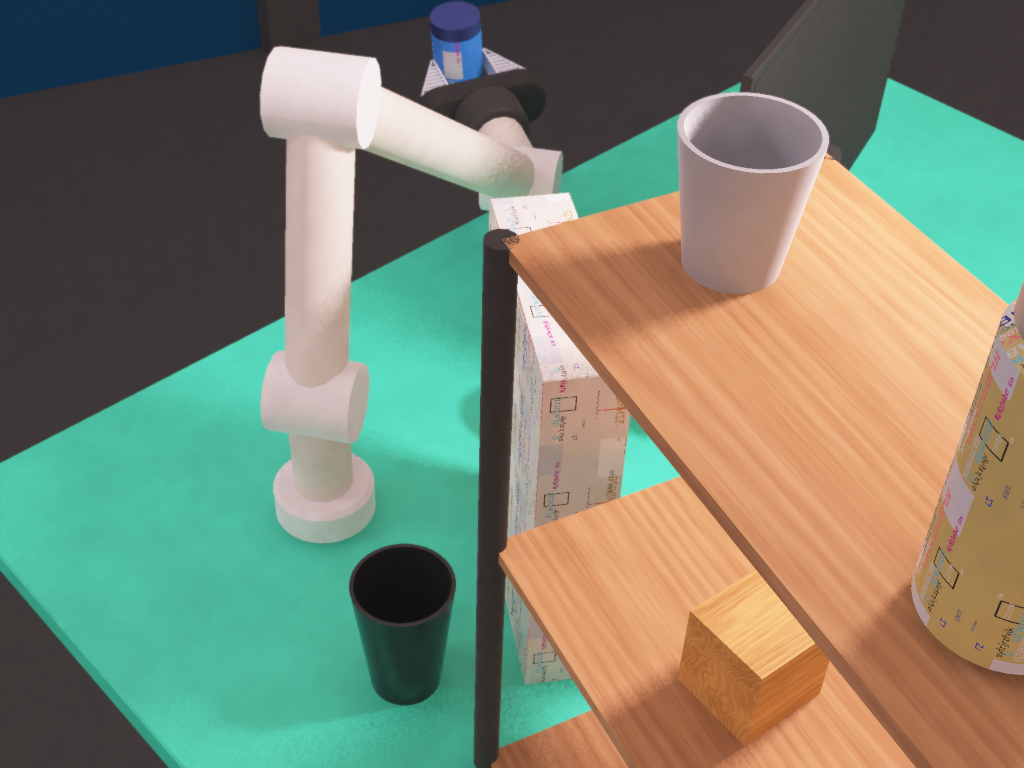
> Who's closer to the camera, the block at <749, 658> or the spot at <712, 174>?
(A) the block at <749, 658>
(B) the spot at <712, 174>
B
> Could you tell me how far apart the bottle at <457, 41> and the block at <749, 658> really are?
(A) 156.6 cm
(B) 282.3 cm
(C) 86.9 cm
C
> Given the cup at <741, 202> and the bottle at <457, 41>, return the one farther from the camera.
(A) the cup
(B) the bottle
B
> How far is the spot at <101, 377> from me, looking through this camera?
(A) 267.4 cm
(B) 645.5 cm
(C) 415.5 cm
(D) 1002.9 cm
A
